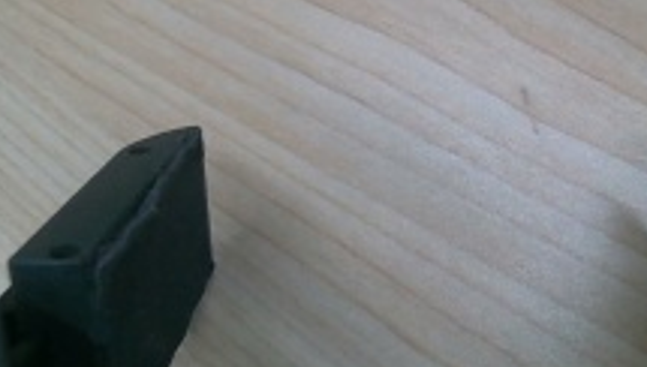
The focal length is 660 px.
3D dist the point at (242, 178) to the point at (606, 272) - 0.063 m
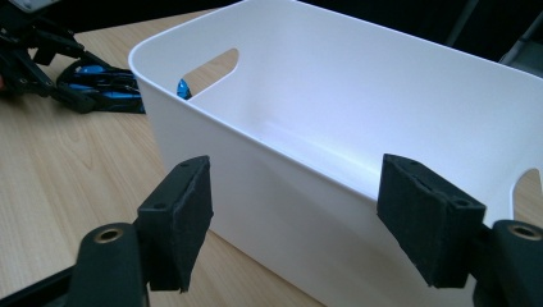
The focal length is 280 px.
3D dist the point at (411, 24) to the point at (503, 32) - 0.526 m
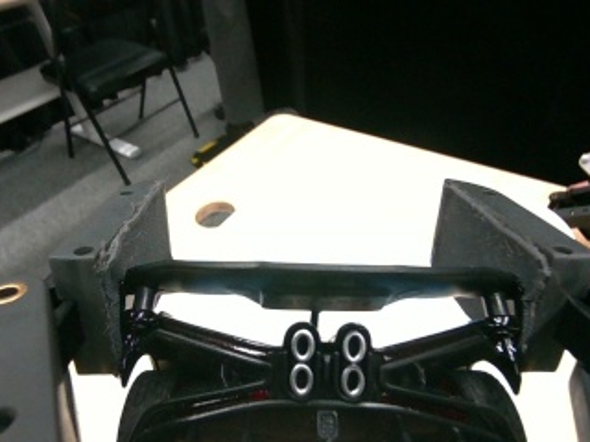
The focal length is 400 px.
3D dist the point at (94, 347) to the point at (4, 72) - 2.207 m
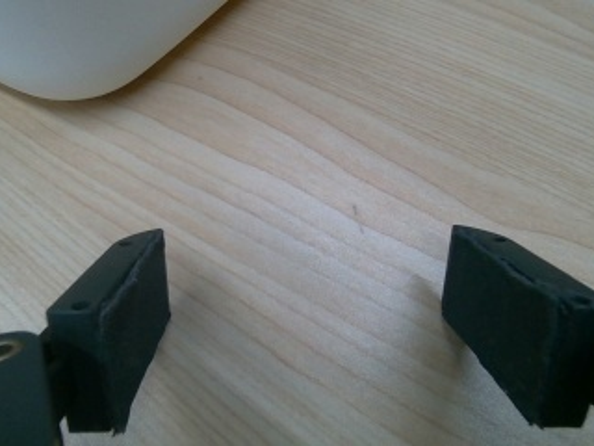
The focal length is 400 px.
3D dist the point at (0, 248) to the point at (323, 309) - 0.094 m
